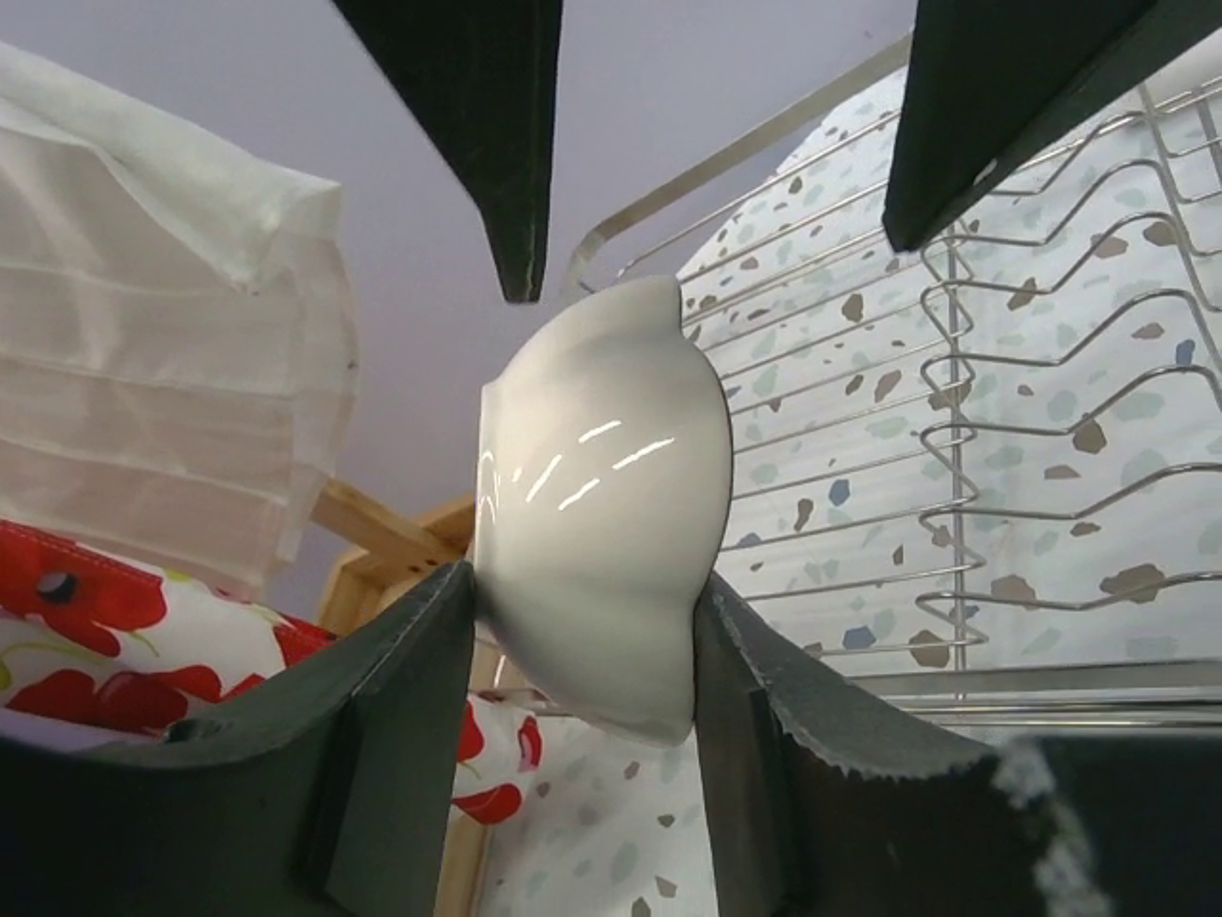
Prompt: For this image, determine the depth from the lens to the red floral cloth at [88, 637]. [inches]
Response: 9 inches

